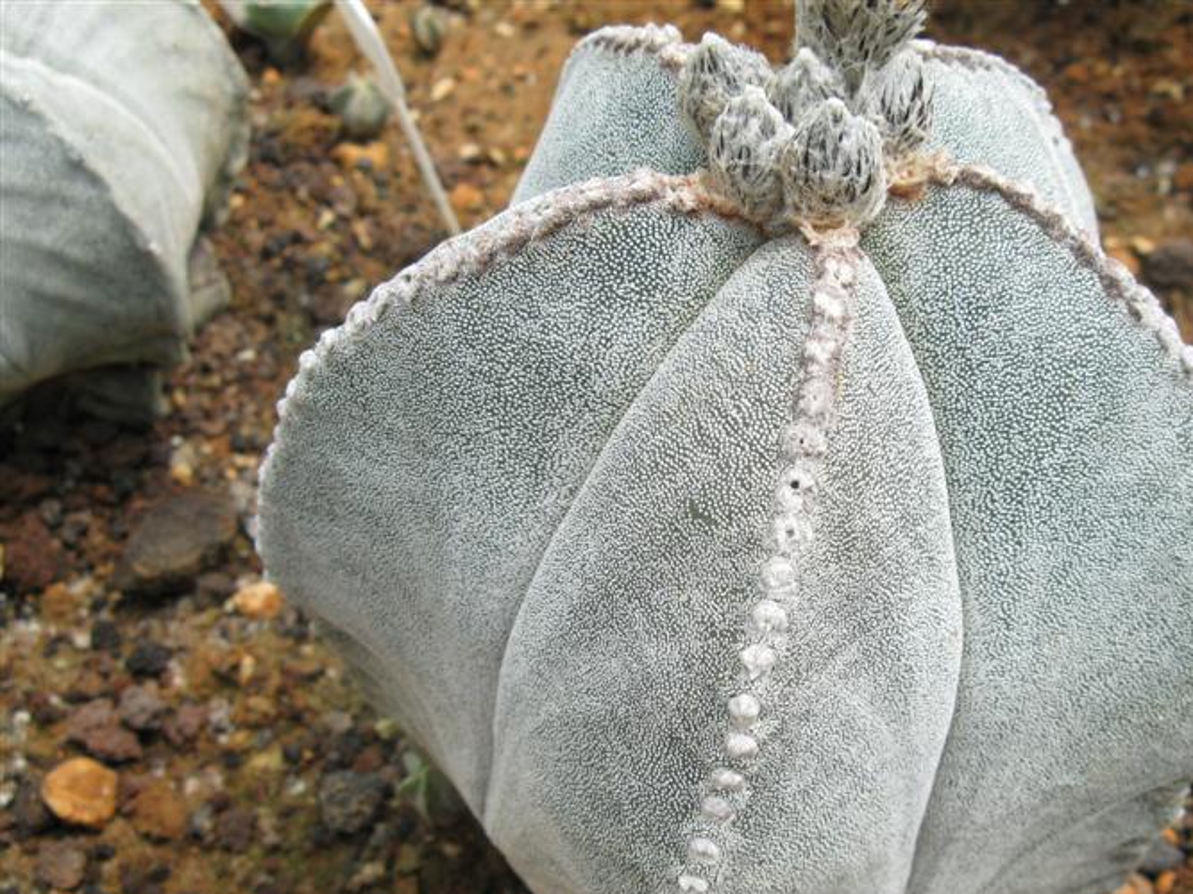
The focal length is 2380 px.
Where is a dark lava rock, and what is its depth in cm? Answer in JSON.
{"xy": [176, 542], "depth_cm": 43.6}
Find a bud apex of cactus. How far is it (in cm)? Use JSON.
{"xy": [750, 152], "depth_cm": 30.4}
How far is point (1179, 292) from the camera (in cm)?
48.3
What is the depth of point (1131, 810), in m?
0.36
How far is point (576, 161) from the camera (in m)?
0.34
